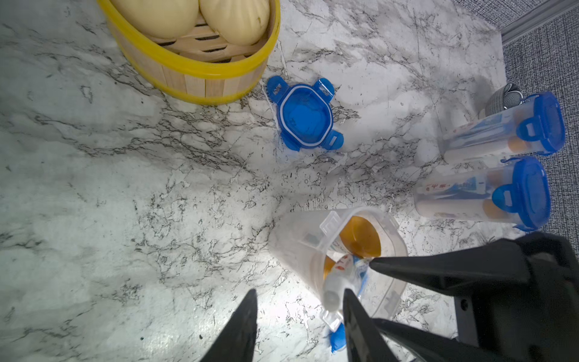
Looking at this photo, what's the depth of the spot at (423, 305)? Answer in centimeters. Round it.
36 cm
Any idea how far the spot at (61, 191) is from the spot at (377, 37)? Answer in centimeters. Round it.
46 cm
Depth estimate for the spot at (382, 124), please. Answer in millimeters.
348 mm
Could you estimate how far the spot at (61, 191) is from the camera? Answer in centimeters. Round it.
18 cm
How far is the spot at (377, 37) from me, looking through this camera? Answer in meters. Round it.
0.36 m
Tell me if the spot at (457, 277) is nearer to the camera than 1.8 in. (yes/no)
No
